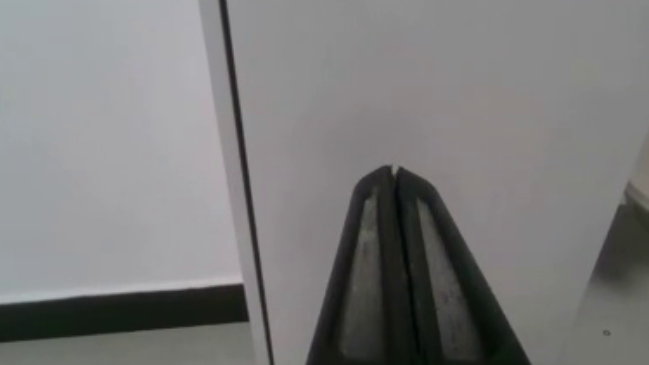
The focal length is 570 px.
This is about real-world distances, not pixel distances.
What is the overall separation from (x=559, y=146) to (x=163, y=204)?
44.5cm

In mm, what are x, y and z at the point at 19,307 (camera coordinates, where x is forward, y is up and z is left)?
(686, -151, 367)

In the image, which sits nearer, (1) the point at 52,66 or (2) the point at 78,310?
(1) the point at 52,66

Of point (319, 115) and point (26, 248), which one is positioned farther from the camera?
point (26, 248)

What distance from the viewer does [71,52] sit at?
1.705 feet

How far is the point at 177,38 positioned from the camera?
52.1 cm

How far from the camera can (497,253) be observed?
13.91 inches

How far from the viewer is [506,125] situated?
0.297 metres

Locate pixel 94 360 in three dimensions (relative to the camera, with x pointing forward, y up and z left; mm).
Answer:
(696, -220, 284)

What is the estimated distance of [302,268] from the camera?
0.337 meters

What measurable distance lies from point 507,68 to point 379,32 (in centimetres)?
6.9

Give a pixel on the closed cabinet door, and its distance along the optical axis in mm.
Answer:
[469, 49], 268 mm

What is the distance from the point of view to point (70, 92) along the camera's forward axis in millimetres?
543

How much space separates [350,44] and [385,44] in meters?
0.016

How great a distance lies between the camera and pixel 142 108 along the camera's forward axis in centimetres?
55.7

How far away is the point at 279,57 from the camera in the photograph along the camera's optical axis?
10.15 inches

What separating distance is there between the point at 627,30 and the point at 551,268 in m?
0.164
